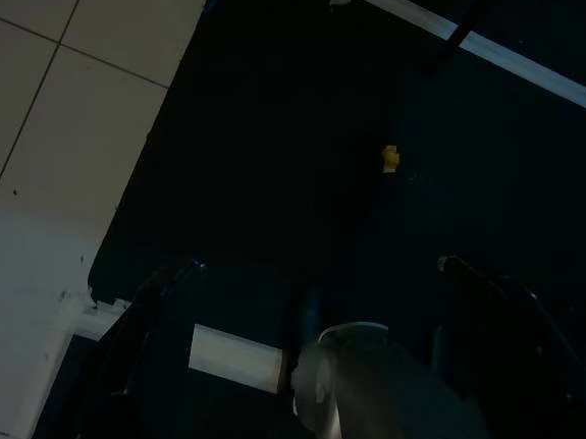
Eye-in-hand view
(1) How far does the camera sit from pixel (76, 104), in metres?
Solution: 0.657
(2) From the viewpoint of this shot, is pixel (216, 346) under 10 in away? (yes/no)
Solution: no
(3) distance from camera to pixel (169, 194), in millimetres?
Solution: 671
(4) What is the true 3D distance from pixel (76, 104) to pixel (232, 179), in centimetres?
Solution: 27.2
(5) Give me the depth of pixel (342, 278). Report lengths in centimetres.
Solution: 70.2
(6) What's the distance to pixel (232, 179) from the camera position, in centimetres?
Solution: 68.5
